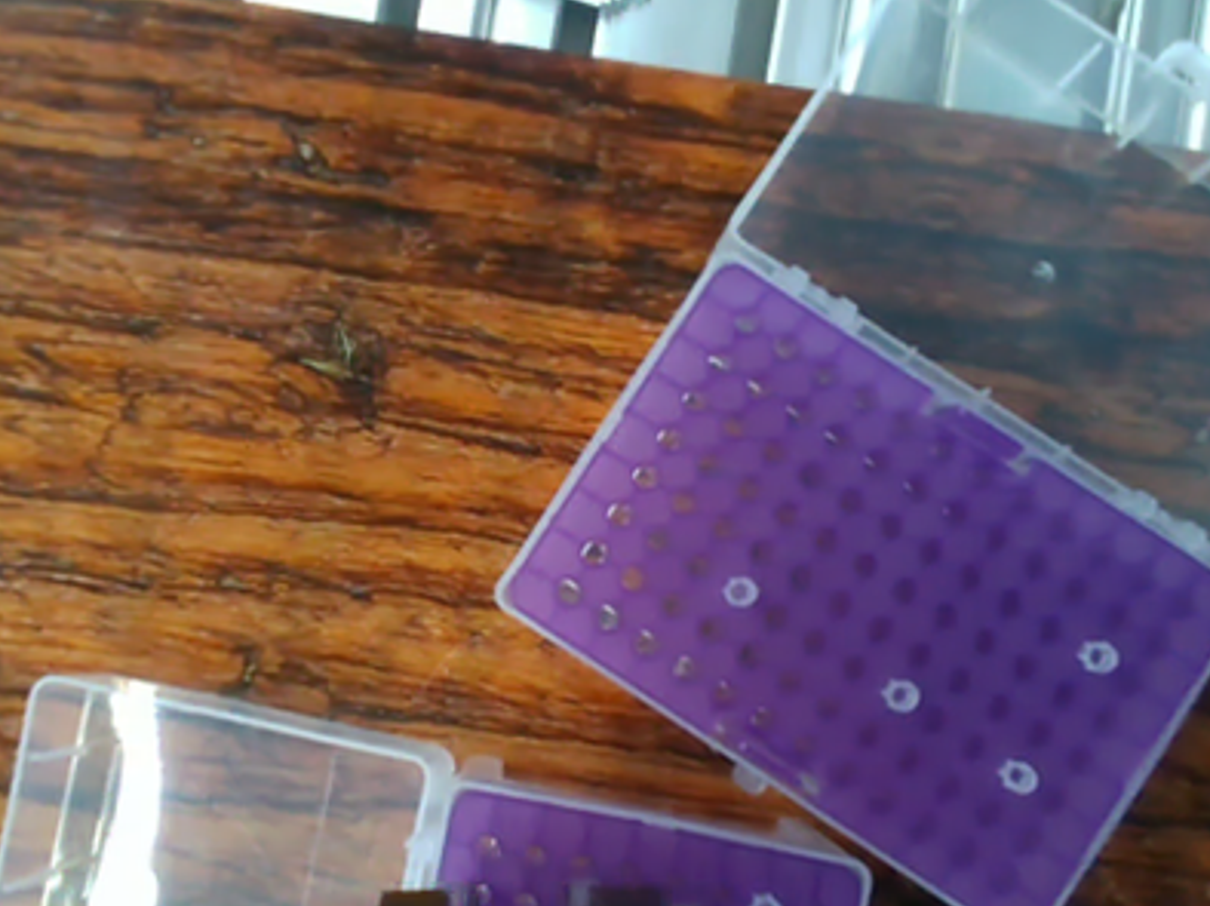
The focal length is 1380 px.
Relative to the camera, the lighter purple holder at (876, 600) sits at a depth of 0.265 meters.
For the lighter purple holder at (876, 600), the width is 0.080 meters.
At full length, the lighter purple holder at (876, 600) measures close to 0.121 meters.
